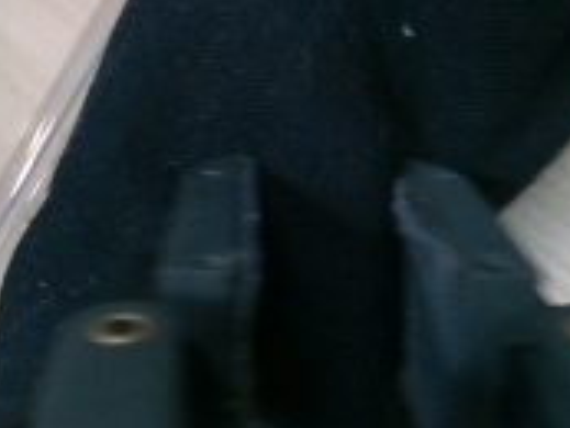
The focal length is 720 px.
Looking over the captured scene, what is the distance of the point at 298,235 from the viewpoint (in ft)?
0.319

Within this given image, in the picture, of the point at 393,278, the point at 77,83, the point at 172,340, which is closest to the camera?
the point at 172,340

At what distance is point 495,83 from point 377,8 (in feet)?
0.064

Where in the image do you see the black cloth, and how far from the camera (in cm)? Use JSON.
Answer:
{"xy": [354, 110], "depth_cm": 9.7}

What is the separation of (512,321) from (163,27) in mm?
66

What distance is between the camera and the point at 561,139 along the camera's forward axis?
4.02 inches

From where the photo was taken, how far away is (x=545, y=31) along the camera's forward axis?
0.096 m

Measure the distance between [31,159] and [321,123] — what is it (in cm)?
8.9

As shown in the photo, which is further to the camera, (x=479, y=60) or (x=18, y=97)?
(x=18, y=97)

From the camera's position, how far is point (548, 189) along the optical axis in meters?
0.108

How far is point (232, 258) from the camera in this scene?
7.6cm

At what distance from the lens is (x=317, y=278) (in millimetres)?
96

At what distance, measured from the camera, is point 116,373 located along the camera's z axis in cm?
6.4

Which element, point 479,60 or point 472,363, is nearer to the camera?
point 472,363

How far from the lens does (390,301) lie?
0.094 m

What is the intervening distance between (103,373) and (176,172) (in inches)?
1.73

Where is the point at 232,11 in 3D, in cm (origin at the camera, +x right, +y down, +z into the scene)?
(-0.8, -3.0, 10.2)

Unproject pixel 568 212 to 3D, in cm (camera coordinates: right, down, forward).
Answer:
(4.6, 0.0, 11.9)
